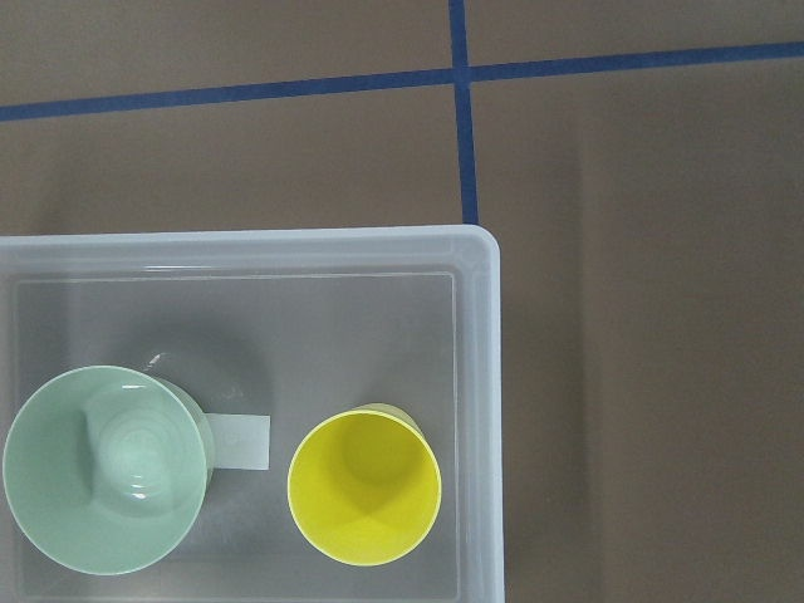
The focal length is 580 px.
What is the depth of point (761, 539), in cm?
36.4
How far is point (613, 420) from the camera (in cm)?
36.8
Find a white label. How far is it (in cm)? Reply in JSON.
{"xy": [238, 440], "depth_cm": 37.4}
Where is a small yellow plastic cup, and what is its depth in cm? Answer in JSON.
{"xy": [364, 488], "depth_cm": 35.6}
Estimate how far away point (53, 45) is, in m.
0.38
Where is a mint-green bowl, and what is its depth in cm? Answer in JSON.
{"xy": [106, 466], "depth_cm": 36.8}
